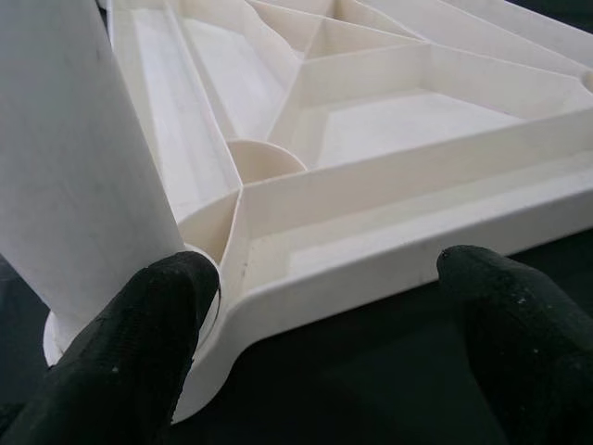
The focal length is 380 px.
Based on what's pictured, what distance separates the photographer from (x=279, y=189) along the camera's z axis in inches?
6.39

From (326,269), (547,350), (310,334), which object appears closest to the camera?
(547,350)

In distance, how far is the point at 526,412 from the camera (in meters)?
0.064

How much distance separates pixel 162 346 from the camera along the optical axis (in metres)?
0.069

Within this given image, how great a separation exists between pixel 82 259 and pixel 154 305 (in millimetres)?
21

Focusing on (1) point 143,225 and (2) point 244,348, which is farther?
(2) point 244,348

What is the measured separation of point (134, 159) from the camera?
7.4 cm

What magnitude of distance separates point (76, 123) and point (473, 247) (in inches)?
3.46

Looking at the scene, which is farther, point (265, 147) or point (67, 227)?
point (265, 147)

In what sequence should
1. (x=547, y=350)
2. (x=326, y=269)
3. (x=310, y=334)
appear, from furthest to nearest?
(x=310, y=334), (x=326, y=269), (x=547, y=350)

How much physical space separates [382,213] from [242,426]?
0.371 feet

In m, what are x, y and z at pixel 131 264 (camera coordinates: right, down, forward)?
(-0.037, 0.009, 0.083)

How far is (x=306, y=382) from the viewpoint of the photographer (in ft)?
0.467

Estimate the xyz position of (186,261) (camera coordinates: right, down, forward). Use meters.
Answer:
(-0.025, 0.009, 0.087)

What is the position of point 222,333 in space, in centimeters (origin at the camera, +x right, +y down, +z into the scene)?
(-2.2, 3.3, 11.4)

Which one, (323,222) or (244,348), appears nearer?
(244,348)

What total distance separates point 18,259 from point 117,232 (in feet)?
0.064

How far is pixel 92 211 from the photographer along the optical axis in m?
0.073

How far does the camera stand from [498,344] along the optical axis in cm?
7.1

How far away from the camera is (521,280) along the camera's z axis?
7.2 centimetres

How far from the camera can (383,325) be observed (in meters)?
0.158

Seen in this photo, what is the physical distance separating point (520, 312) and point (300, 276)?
0.219ft
